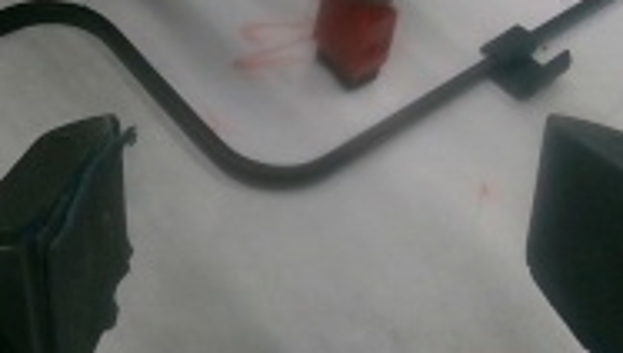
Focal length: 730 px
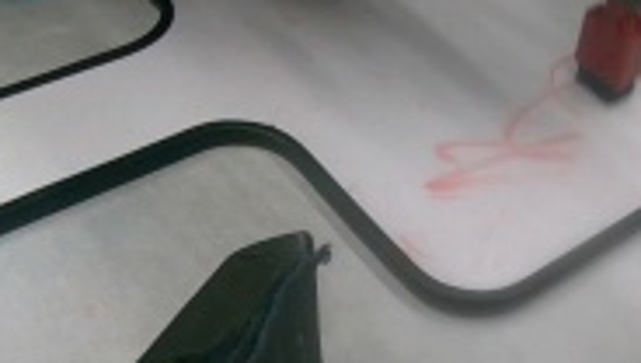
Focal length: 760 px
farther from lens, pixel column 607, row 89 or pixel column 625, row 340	pixel column 607, row 89
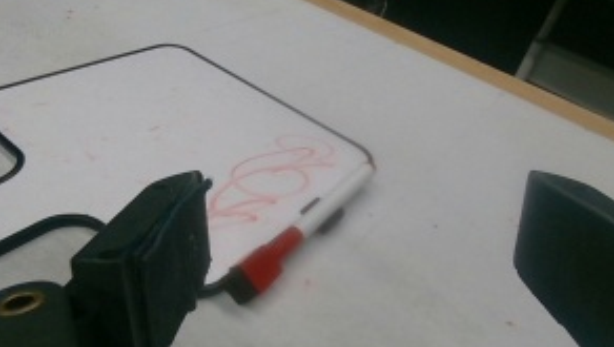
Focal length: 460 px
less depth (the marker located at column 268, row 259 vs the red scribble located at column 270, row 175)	marker
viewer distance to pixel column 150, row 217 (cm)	7.8
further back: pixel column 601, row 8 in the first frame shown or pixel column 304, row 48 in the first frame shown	pixel column 601, row 8 in the first frame shown
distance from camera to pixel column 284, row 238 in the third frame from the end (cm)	15.9
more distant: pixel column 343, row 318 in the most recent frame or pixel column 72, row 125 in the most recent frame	pixel column 72, row 125 in the most recent frame
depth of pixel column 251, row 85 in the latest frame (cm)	35.0
